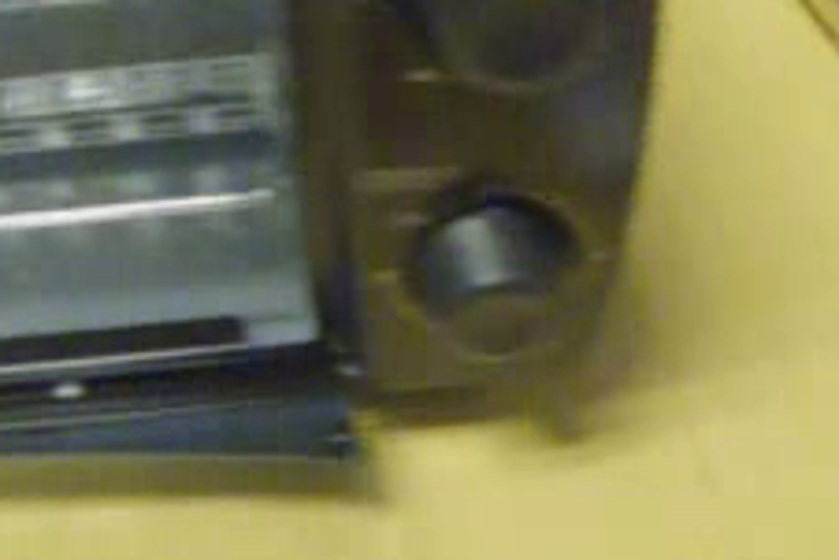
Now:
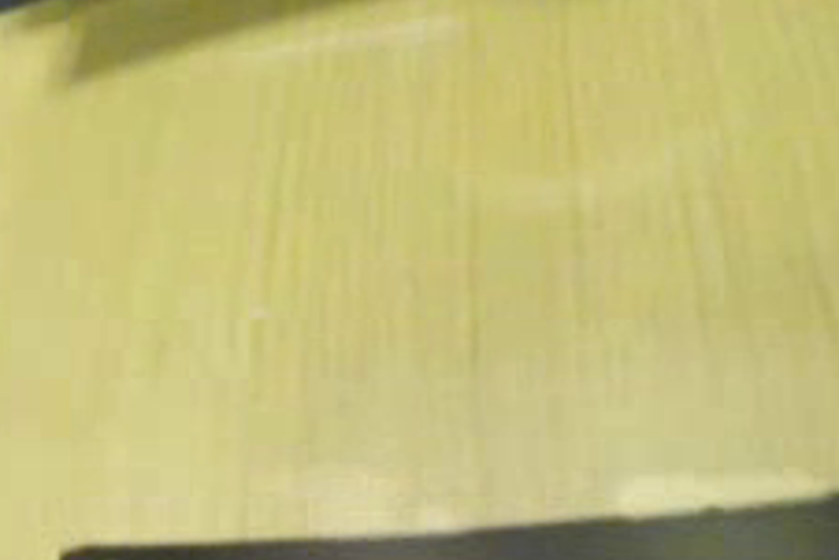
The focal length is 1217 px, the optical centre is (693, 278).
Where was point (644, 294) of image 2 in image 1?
out of view
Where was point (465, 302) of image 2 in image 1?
out of view
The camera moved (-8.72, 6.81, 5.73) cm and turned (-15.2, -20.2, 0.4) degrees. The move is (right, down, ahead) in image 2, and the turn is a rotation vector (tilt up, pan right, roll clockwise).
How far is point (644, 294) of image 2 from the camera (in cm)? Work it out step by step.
In image 1: out of view, so can't triangulate
Depth ≈ 20.1 cm
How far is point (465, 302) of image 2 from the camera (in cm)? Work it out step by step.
In image 1: out of view, so can't triangulate
Depth ≈ 20.3 cm
